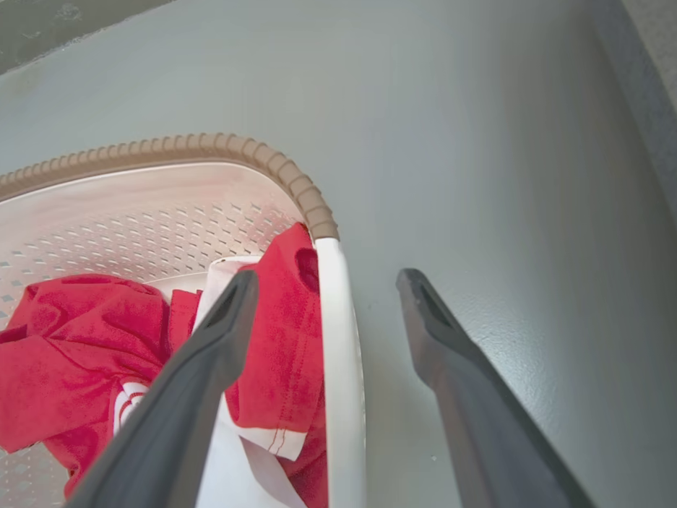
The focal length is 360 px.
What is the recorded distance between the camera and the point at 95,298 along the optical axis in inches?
8.61

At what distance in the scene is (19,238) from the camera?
0.675ft

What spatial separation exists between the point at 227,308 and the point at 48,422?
0.197 metres

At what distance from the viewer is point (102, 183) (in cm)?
17.6

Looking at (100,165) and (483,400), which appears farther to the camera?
(100,165)

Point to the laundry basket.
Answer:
(141, 147)

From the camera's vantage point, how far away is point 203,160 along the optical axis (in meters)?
0.166

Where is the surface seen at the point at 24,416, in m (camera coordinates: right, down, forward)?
(-0.184, 0.096, 0.191)

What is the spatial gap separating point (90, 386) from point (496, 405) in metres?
0.227

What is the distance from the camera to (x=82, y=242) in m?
0.217

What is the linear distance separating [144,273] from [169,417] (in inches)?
8.39

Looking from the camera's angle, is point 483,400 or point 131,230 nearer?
point 483,400

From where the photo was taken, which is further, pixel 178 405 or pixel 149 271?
pixel 149 271

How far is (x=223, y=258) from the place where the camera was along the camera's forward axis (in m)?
0.231

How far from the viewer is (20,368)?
190 millimetres

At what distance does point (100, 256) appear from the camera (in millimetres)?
228

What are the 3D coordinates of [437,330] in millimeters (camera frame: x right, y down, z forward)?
(23, 18, 85)
